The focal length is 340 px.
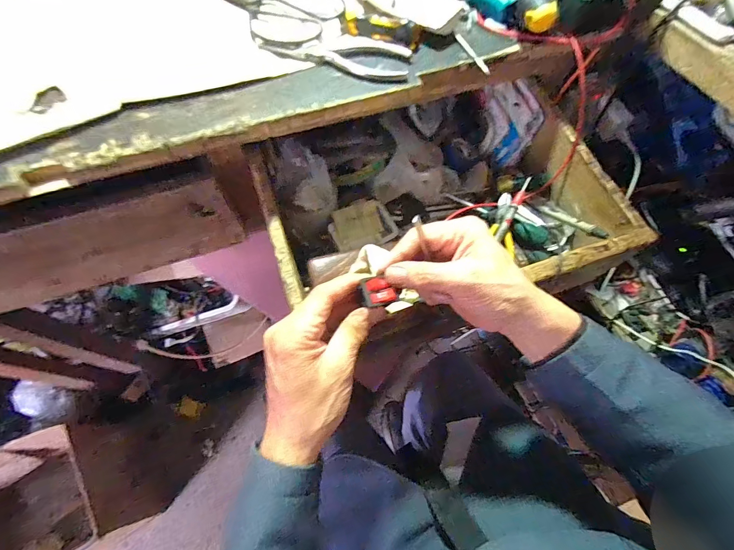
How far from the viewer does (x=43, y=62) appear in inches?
13.43

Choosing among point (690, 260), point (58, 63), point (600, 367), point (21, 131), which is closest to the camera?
point (600, 367)

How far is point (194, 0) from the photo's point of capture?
386 millimetres

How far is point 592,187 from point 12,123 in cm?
59.7

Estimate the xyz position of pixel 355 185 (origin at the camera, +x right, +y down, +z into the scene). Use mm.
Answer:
(-15, -128, 489)

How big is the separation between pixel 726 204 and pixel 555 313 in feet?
2.278

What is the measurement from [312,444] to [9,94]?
416mm

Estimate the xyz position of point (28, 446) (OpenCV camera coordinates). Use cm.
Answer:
(-74.5, 37.8, 76.2)

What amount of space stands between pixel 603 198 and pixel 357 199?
30.8 cm

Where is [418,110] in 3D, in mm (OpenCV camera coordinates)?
(71, -224, 465)

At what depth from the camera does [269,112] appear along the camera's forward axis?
32.1 cm

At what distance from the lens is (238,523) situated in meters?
0.239

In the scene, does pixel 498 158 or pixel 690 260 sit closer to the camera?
pixel 498 158

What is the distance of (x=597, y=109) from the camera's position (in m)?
0.490

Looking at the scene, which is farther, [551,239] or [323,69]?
[551,239]

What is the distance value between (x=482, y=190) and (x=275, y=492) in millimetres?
429

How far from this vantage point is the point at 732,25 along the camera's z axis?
1.154 ft

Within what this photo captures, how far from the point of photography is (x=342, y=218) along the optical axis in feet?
1.484

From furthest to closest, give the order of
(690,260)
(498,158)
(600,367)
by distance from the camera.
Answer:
(690,260), (498,158), (600,367)

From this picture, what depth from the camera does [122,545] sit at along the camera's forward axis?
0.832 metres

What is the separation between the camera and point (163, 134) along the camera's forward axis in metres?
0.308

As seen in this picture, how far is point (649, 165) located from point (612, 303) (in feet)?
0.933

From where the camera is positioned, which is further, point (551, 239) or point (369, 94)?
point (551, 239)
